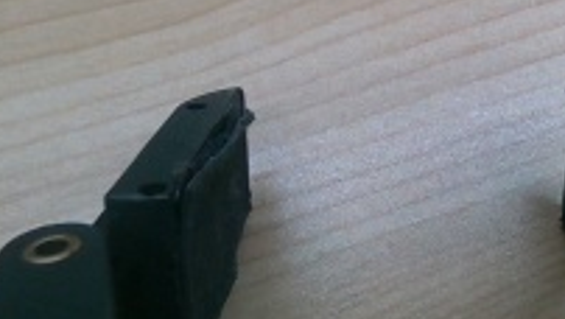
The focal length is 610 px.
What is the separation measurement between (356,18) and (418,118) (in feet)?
0.088

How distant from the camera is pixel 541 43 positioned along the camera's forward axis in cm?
11.8

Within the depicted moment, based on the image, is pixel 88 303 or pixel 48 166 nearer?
pixel 88 303

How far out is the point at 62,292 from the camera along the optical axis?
6.2 cm

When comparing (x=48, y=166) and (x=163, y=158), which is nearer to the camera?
(x=163, y=158)

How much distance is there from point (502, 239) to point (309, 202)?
3.4cm

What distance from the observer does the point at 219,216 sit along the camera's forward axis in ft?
0.265

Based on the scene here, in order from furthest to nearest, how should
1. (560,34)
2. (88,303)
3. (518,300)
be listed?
(560,34) > (518,300) > (88,303)

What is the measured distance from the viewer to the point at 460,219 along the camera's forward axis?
0.344 ft

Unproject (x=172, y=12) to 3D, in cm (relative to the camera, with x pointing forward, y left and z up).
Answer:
(13.0, 2.3, 3.2)

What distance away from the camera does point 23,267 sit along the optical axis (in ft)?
0.215

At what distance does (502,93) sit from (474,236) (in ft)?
0.098

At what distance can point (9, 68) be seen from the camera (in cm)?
12.8

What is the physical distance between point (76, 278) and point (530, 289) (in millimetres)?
71

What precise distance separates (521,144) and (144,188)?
72mm

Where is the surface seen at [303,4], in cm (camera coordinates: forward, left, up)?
(12.8, -0.5, 3.3)

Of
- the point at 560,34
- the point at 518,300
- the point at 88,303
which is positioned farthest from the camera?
the point at 560,34

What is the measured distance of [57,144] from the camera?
119mm

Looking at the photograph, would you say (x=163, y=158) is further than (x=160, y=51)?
No

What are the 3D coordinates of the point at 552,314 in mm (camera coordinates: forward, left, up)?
(97, -44, -25)

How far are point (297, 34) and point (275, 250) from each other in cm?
4.6

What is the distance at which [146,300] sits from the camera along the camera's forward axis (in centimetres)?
7.2

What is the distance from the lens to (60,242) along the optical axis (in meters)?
0.069
